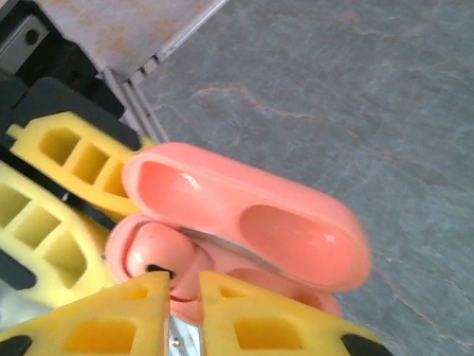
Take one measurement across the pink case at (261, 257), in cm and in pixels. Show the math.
Real size ≈ 5.6 cm
Edge pixels: (137, 215), (351, 289)
Size in pixels = √((351 - 137)² + (289 - 215)²) = 226 px
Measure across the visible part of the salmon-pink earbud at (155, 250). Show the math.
Real size ≈ 1.7 cm
Edge pixels: (129, 248), (194, 253)
Size in pixels = √((194 - 129)² + (253 - 248)²) = 65 px
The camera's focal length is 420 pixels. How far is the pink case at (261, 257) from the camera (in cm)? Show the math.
Distance from the camera = focal length · real size / size in pixels = 420 · 5.6 / 226 = 10.4 cm
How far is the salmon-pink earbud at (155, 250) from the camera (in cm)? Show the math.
Distance from the camera = focal length · real size / size in pixels = 420 · 1.7 / 65 = 11.0 cm
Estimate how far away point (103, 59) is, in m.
0.70
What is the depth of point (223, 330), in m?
0.07
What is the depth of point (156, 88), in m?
0.63
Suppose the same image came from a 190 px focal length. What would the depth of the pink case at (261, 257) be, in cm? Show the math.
Distance from the camera = focal length · real size / size in pixels = 190 · 5.6 / 226 = 4.7 cm
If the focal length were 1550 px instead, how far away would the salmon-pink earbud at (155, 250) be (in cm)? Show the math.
Distance from the camera = focal length · real size / size in pixels = 1550 · 1.7 / 65 = 40.5 cm
